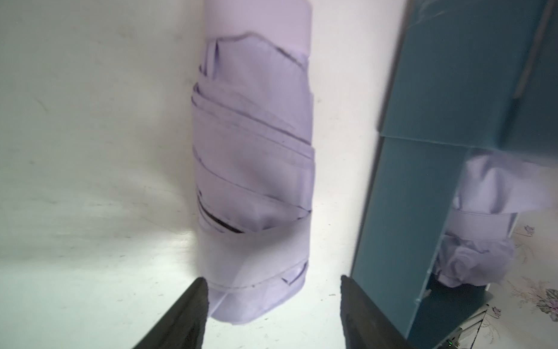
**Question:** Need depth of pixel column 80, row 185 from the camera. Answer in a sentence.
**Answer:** I'd say 3.7 inches.

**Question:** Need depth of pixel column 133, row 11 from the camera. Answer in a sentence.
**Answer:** I'd say 3.4 inches.

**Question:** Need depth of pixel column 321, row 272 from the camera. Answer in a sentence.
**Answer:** I'd say 7.5 inches.

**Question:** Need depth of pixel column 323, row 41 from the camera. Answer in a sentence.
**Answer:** I'd say 5.2 inches.

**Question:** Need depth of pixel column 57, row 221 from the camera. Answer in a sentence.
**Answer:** I'd say 3.6 inches.

